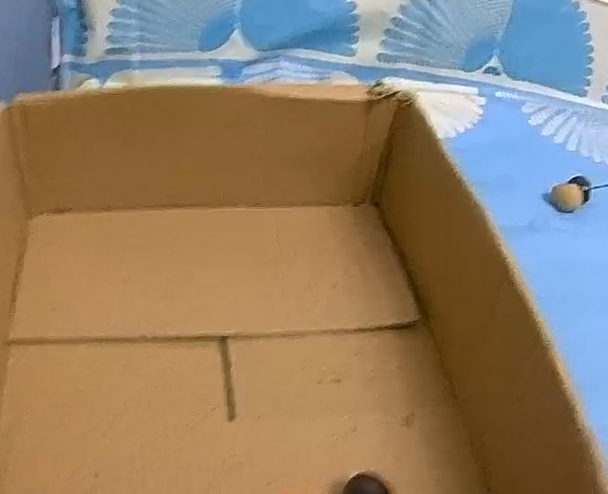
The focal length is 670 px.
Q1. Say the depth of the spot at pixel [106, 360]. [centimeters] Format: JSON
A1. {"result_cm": 38.5}

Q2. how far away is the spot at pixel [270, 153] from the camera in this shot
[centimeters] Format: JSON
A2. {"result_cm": 48.5}

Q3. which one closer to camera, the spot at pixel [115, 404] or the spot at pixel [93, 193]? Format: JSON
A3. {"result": "spot at pixel [115, 404]"}

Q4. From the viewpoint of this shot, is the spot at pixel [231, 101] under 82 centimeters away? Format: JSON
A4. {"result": true}

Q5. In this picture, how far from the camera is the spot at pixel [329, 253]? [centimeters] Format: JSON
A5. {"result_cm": 48.1}

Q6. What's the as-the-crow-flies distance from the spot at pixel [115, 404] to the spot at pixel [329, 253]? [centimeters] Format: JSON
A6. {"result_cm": 19.2}

